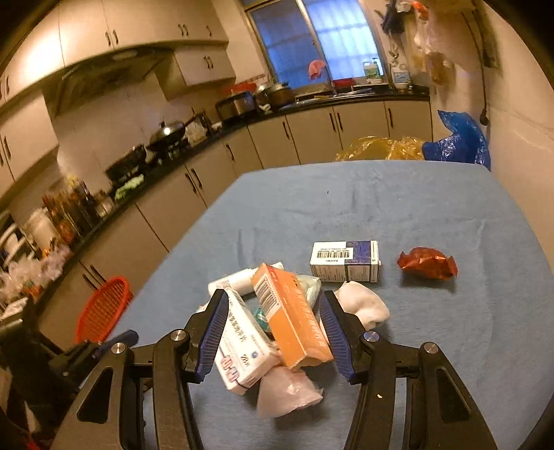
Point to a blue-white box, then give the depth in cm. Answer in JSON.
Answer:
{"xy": [346, 261], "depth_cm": 21.5}

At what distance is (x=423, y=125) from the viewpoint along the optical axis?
39.99 inches

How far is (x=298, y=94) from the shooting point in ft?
5.703

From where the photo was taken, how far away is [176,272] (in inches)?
13.72

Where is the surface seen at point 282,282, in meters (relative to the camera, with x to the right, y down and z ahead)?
(0.008, 0.039, 0.184)

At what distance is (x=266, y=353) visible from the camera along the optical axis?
5.74 inches

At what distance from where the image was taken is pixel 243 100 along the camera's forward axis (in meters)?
1.458

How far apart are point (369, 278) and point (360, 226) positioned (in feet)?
0.348

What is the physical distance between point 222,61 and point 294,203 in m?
2.096

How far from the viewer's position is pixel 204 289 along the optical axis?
0.976 feet

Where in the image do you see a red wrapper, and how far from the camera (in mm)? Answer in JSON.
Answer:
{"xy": [427, 263], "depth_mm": 181}

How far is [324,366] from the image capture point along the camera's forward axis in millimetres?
169

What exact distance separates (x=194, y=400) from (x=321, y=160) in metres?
1.660

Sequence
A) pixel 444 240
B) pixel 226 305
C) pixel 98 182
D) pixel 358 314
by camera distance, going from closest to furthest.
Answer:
pixel 226 305 → pixel 358 314 → pixel 444 240 → pixel 98 182

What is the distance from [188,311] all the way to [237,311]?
118mm

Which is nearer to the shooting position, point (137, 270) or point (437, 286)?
point (437, 286)

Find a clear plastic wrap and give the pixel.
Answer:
[287,391]

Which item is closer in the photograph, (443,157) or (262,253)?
(262,253)

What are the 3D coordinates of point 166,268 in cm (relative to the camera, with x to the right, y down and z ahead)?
(-20.5, 5.7, 36.9)

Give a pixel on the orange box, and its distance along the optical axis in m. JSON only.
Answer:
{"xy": [291, 315], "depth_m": 0.153}

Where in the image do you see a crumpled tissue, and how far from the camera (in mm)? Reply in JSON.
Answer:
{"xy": [363, 306], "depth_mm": 154}

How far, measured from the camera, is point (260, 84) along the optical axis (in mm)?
1633
